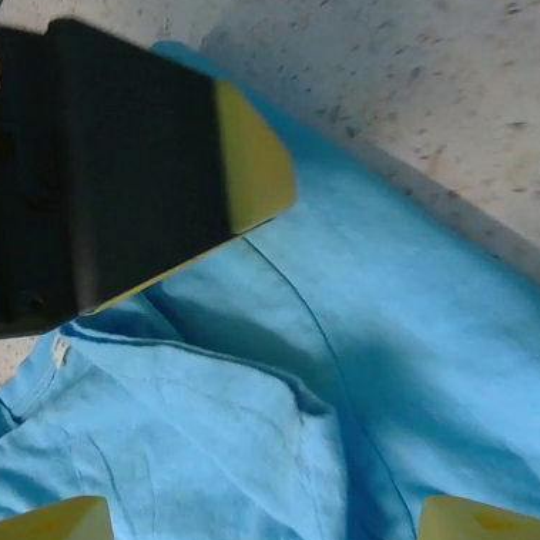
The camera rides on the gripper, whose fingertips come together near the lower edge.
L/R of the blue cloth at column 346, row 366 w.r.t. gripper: right
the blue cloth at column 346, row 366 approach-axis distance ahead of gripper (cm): 7.8
